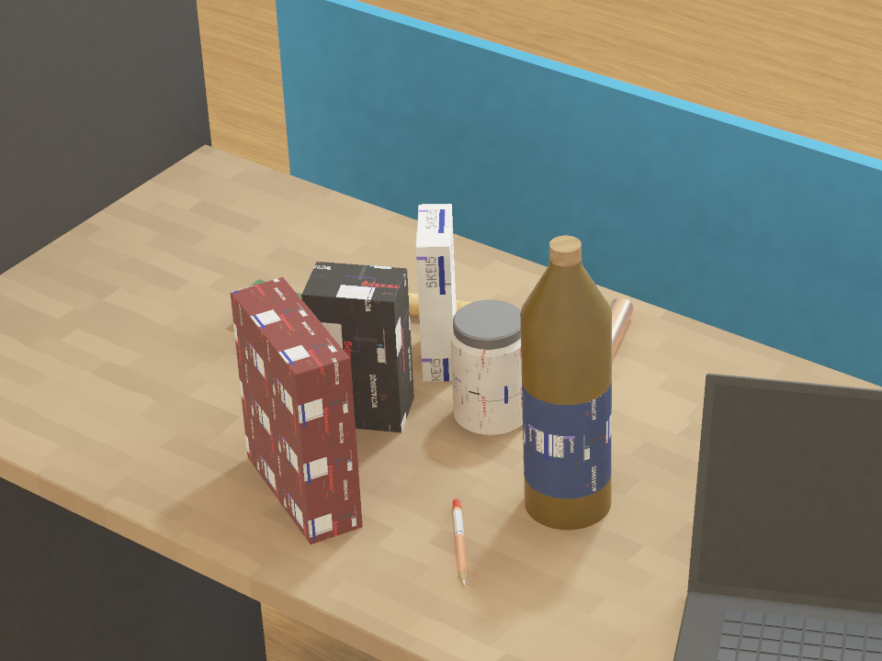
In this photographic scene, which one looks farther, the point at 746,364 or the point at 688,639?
the point at 746,364

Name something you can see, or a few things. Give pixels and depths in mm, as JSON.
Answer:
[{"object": "pencil", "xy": [459, 539], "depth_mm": 2341}, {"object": "box", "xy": [368, 336], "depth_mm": 2440}]

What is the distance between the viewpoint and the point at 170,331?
2680 millimetres

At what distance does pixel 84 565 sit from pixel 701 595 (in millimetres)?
1116

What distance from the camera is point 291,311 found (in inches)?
91.59

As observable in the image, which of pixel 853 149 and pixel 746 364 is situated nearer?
pixel 746 364

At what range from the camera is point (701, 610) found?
2234mm

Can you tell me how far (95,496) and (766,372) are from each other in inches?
28.98

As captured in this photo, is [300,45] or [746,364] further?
[300,45]

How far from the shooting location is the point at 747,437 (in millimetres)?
2233

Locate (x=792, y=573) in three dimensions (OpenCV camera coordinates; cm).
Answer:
(33.3, 23.0, 223.5)

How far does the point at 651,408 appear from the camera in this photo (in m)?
2.523

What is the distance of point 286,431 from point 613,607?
0.363 meters

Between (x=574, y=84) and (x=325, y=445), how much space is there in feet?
2.410

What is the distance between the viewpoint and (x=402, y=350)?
8.118 ft

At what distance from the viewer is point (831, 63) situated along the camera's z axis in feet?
16.852

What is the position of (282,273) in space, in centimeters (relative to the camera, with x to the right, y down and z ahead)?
(-18.6, -6.8, 277.3)

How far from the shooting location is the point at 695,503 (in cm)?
224.9
